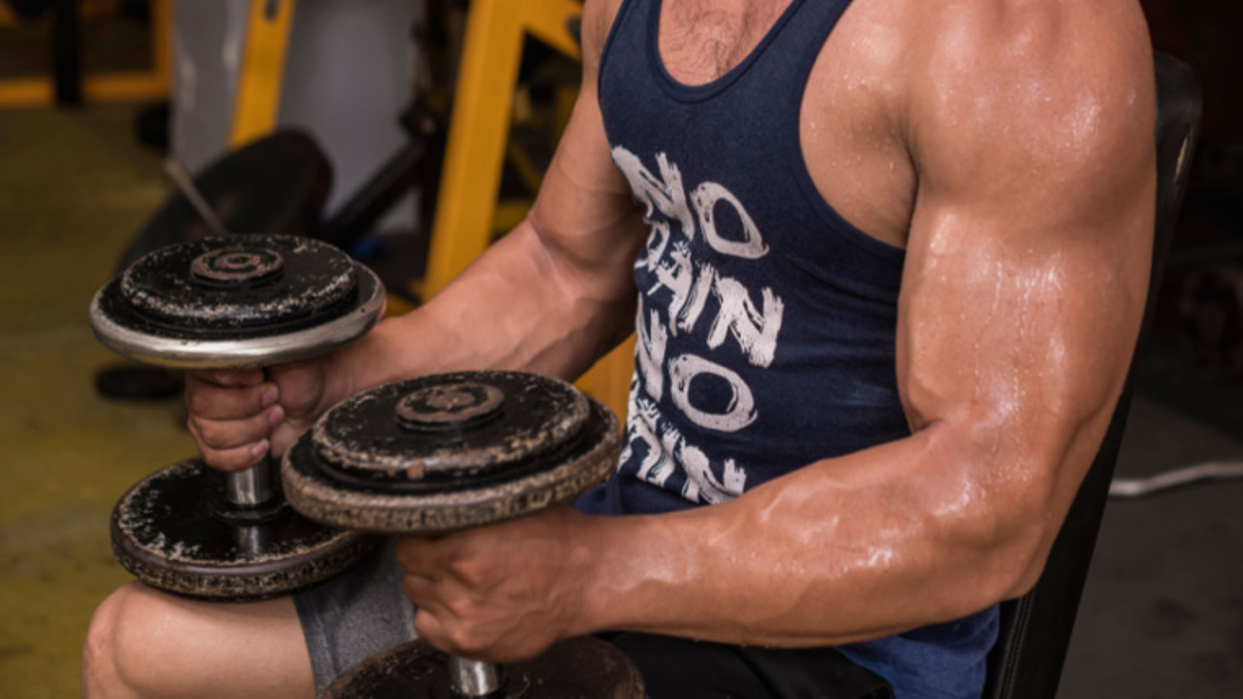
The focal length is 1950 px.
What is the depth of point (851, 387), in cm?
126.3
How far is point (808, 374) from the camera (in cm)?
127.2
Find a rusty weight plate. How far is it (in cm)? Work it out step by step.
Pixel: (452, 454)
Endpoints: (282, 477), (619, 431)
Size in pixels = √((619 - 282)² + (477 - 431)²) = 340 px
Real size ≈ 18.8 cm
Distance = focal length · real size / size in pixels = 1950 · 18.8 / 340 = 107.8 cm
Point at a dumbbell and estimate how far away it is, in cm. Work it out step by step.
Pixel: (221, 336)
Endpoints: (218, 598), (244, 238)
Size in pixels = √((244 - 218)² + (598 - 238)²) = 361 px
Real size ≈ 24.6 cm
Distance = focal length · real size / size in pixels = 1950 · 24.6 / 361 = 132.9 cm
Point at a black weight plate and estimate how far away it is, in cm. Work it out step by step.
Pixel: (452, 487)
Endpoints: (291, 503), (615, 464)
Size in pixels = √((615 - 291)² + (503 - 464)²) = 326 px
Real size ≈ 17.5 cm
Distance = focal length · real size / size in pixels = 1950 · 17.5 / 326 = 104.7 cm
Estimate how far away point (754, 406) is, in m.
1.306
